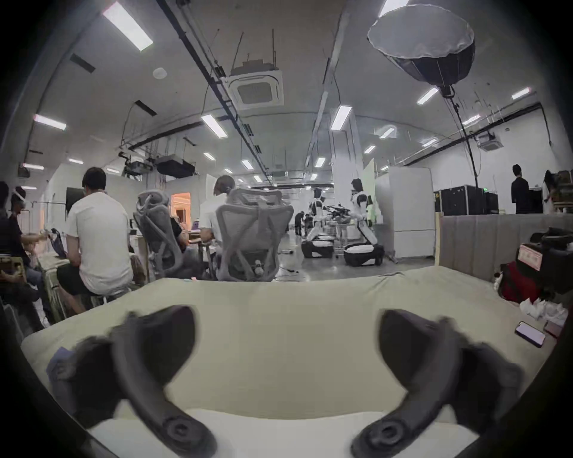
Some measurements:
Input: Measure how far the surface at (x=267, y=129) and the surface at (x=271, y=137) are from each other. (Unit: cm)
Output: 48.0 cm.
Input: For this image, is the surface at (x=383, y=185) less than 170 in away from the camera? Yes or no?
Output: Yes.
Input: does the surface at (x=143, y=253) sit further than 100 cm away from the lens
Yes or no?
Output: Yes.
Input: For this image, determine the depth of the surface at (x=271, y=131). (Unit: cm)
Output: 635.8 cm.
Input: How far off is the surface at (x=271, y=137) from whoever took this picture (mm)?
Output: 6692 mm.
